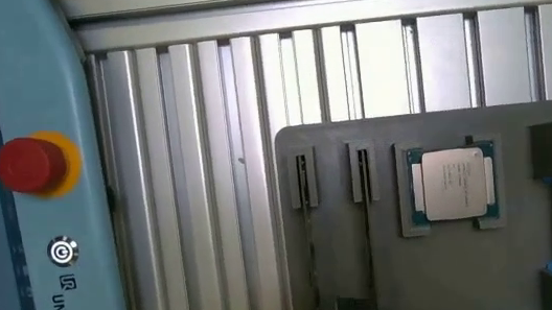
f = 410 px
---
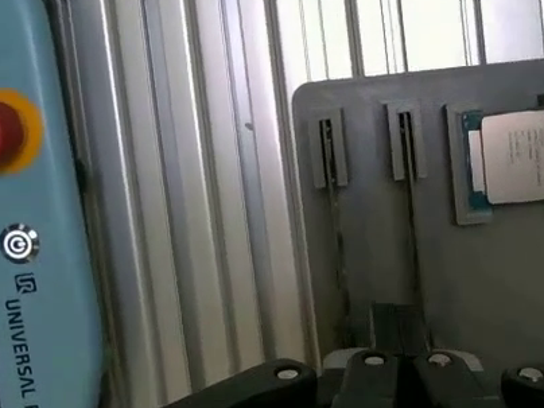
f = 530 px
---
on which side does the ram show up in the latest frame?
right

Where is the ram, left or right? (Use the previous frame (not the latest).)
right

